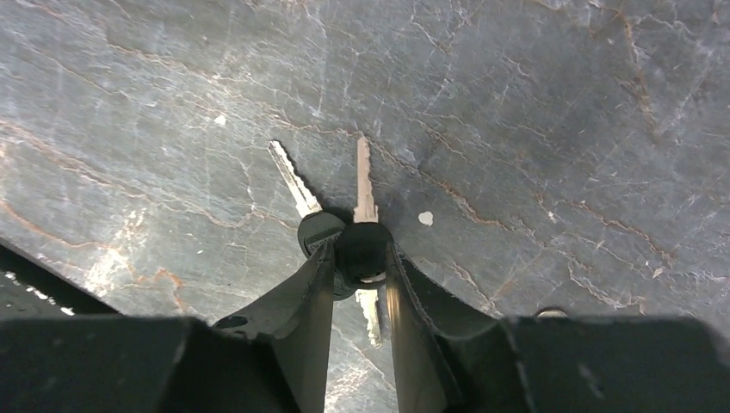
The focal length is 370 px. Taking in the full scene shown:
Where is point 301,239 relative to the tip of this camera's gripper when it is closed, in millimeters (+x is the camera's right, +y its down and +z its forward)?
(-26, -3, 18)

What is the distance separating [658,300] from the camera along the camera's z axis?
17.7 centimetres

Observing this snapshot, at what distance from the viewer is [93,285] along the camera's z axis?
0.193 meters

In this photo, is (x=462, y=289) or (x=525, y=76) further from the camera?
(x=462, y=289)

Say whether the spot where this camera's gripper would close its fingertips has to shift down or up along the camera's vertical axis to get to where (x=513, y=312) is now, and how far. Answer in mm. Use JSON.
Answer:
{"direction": "down", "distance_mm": 35}

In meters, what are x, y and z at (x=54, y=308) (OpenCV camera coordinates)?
(-0.167, 0.054, 0.199)

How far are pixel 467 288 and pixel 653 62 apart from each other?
4.65 inches

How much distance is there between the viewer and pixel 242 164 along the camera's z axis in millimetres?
163

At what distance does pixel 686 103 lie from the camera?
0.468 feet

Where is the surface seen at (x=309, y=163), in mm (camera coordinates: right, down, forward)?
(-23, -19, 160)

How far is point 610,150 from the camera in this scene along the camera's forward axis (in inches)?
5.94

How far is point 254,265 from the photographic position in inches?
7.17

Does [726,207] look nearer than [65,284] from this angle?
Yes

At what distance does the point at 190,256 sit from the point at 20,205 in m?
0.084

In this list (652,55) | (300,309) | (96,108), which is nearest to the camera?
(300,309)

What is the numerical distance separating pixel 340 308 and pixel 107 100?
0.140 metres

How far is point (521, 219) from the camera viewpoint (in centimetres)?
16.5

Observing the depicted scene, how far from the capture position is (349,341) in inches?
7.74

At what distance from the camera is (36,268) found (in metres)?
0.192

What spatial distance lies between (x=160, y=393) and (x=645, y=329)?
4.2 centimetres

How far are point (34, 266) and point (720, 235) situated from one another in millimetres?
329

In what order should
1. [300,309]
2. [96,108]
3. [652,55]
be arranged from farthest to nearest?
1. [96,108]
2. [652,55]
3. [300,309]

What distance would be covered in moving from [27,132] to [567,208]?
240 mm

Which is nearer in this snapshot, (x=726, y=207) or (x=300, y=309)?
(x=300, y=309)

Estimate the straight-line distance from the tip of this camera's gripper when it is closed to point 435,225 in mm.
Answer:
40

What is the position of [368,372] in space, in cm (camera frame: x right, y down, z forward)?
(0.3, 9.0, 20.4)

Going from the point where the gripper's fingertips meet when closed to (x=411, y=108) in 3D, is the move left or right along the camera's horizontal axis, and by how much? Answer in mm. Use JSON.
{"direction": "right", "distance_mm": 20}
